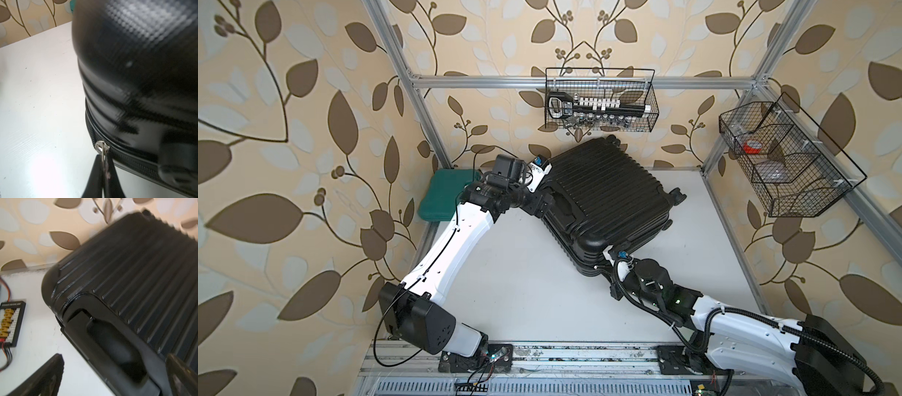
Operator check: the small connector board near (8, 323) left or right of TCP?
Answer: left
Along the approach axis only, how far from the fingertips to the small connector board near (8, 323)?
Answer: 21.0 centimeters
